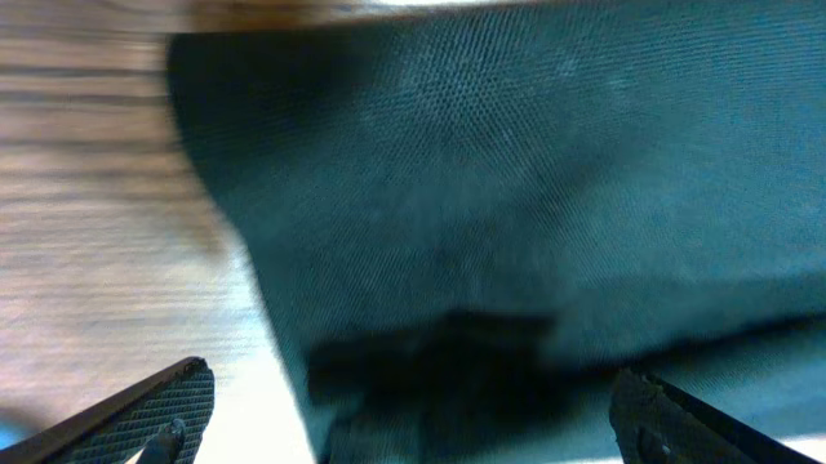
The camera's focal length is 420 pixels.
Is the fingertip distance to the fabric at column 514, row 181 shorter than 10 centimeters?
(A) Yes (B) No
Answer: (A)
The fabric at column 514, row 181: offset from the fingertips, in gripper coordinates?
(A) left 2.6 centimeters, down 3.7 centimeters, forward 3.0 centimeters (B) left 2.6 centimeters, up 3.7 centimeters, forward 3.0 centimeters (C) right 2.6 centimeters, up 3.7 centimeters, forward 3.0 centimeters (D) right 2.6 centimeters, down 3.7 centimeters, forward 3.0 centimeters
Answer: (C)
